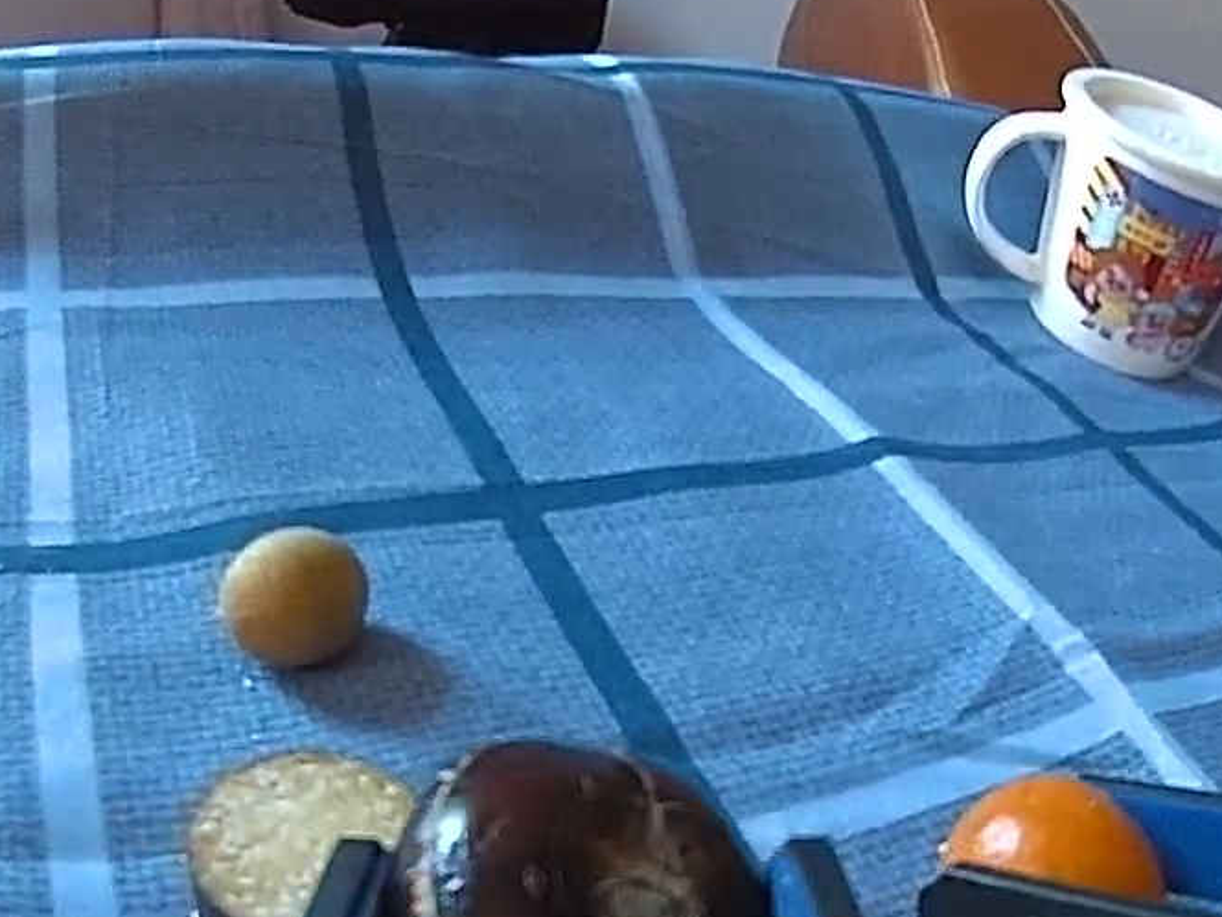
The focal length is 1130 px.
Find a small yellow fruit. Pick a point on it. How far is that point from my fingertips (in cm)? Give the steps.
Where the fingertips would meet: at (578, 878), depth ≈ 13.1 cm
Small yellow fruit: at (291, 599), depth ≈ 20.0 cm
Forward = object depth - fingertip depth = 20.0 - 13.1 = 6.9 cm
Right of the fingertips ≈ -5.2 cm
Down from the fingertips ≈ -3.2 cm
Straight-line distance = √(forward² + right² + down²) = √(6.9² + (-5.2)² + (-3.2)²) = 9.2 cm
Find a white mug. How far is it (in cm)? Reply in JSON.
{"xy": [1169, 192], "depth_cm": 33.9}
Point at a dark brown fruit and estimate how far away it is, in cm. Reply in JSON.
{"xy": [576, 899], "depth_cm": 10.5}
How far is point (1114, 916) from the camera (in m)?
0.137
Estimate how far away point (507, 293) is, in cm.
34.0
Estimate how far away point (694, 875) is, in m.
0.112
